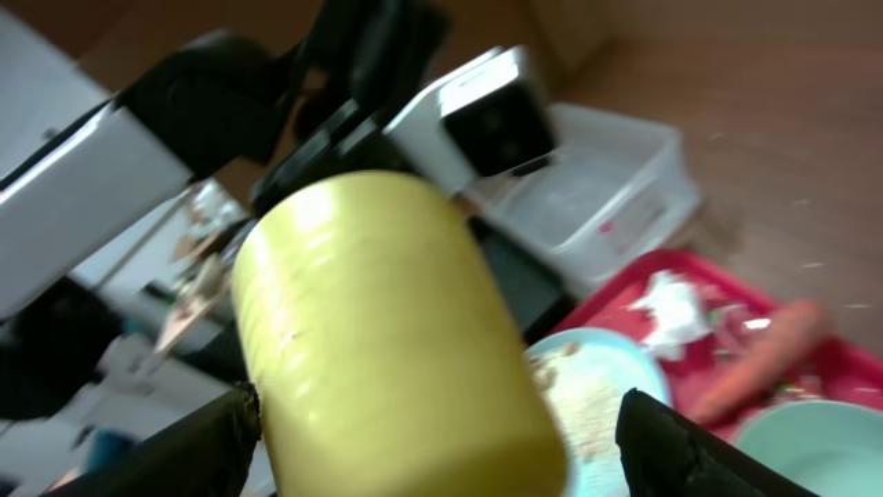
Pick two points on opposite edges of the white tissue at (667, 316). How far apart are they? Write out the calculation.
Physical size ≈ 7.5 cm
Edge pixels: (641, 341), (695, 290)
Size in the image = √((695 - 641)² + (341 - 290)²) = 74 px
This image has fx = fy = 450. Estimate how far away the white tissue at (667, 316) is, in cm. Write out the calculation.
Distance from the camera = focal length × physical size / size in the image = 450 × 7.5 / 74 = 45.6 cm
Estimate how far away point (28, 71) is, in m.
2.57
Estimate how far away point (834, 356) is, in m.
0.34
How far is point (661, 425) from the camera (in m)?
0.08
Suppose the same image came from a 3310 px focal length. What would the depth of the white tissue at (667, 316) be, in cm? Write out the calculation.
Distance from the camera = focal length × physical size / size in the image = 3310 × 7.5 / 74 = 335.5 cm
